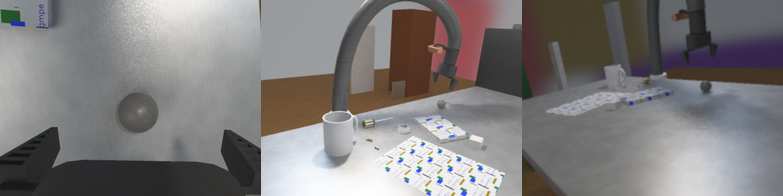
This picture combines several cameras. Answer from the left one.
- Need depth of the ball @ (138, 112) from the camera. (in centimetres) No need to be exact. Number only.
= 24
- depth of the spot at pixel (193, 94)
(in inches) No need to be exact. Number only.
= 11
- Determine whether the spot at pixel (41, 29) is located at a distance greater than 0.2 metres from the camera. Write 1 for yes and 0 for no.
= 1
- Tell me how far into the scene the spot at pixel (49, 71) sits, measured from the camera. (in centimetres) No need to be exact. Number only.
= 27
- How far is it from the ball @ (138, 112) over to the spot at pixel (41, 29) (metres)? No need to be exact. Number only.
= 0.13
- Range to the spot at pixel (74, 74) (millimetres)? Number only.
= 269
